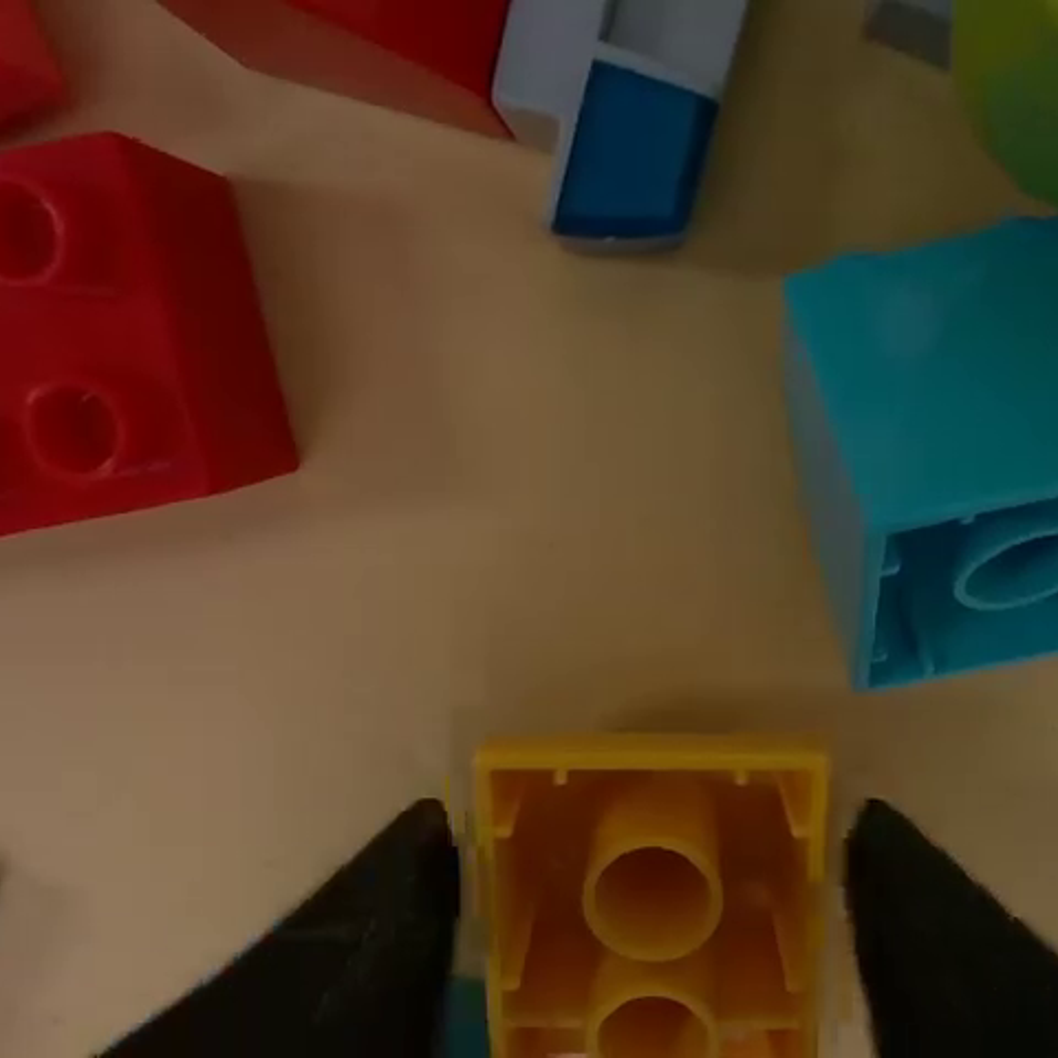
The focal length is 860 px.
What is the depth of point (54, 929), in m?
0.110
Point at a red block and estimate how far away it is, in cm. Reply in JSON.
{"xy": [131, 331], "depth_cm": 7.7}
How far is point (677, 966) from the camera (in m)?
0.083
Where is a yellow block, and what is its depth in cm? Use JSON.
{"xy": [653, 757], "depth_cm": 8.1}
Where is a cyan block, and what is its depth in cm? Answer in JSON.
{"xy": [1034, 364], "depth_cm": 7.0}
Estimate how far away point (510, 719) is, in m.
0.103
